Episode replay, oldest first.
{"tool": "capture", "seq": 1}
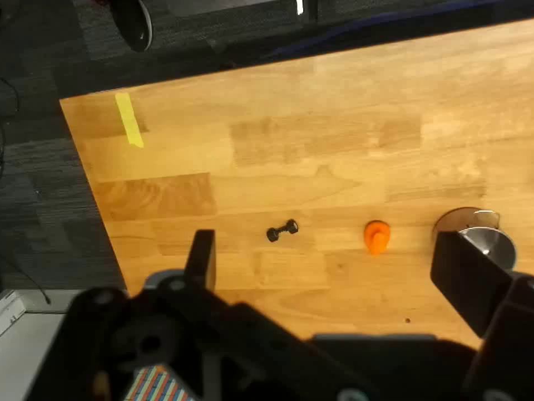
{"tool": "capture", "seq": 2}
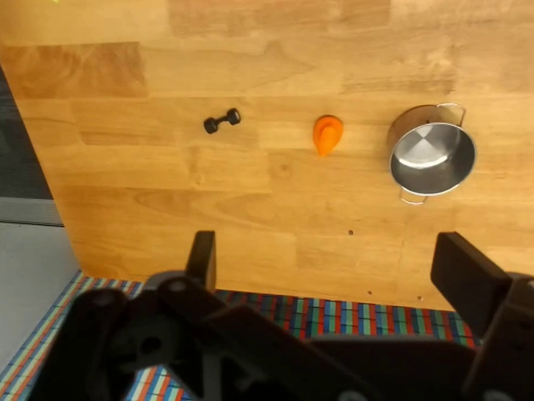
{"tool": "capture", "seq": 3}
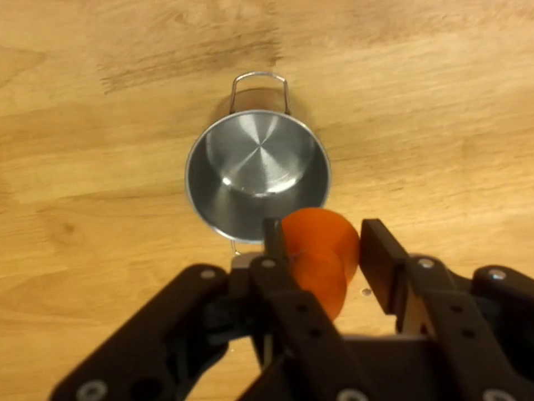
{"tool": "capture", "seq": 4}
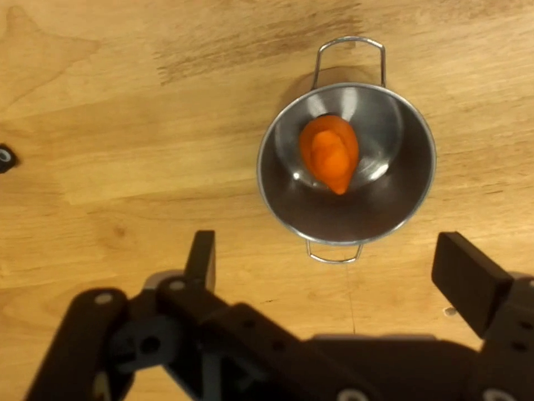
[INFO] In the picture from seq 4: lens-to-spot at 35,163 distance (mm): 321
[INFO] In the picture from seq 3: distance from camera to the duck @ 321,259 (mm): 153
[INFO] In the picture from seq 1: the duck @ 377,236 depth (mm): 624
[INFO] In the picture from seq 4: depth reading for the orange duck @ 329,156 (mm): 253
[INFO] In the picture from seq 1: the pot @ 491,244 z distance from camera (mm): 611
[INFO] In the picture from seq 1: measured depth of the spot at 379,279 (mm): 681
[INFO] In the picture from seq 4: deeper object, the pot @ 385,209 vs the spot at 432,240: spot at 432,240
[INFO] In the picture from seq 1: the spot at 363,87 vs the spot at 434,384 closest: spot at 434,384
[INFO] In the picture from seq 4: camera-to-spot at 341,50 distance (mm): 263
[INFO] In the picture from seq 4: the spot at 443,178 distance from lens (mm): 299
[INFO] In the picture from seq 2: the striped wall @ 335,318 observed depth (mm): 781
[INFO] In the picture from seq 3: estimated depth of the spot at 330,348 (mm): 83
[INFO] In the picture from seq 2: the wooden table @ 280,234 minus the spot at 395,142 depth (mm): 161
